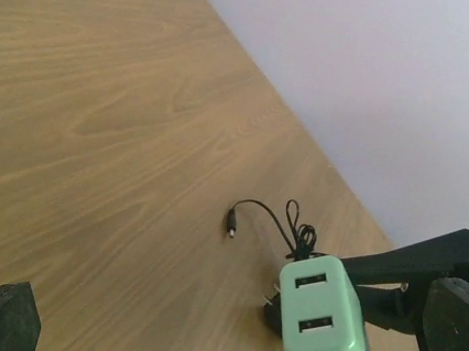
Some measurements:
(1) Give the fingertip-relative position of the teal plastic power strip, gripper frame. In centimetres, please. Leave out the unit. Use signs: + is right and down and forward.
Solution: +3.3, +4.7, +4.6
